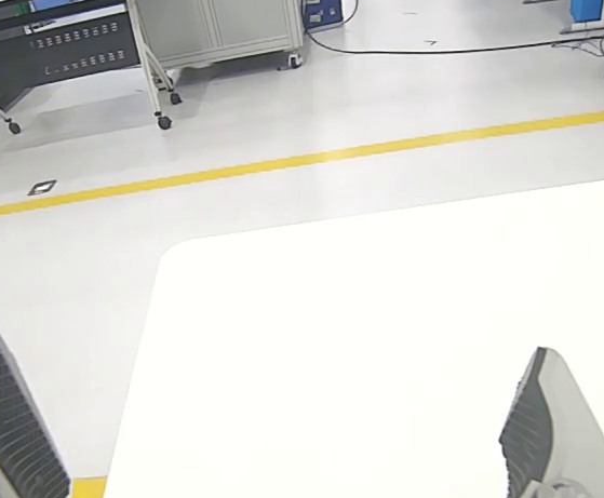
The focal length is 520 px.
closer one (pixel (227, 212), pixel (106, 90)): pixel (227, 212)
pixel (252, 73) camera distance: 330 centimeters
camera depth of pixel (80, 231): 210 centimeters
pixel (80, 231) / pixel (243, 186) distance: 69 centimeters
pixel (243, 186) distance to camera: 220 centimeters
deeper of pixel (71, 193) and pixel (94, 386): pixel (71, 193)
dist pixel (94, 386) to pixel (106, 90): 265 centimeters
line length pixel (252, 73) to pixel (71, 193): 141 centimeters
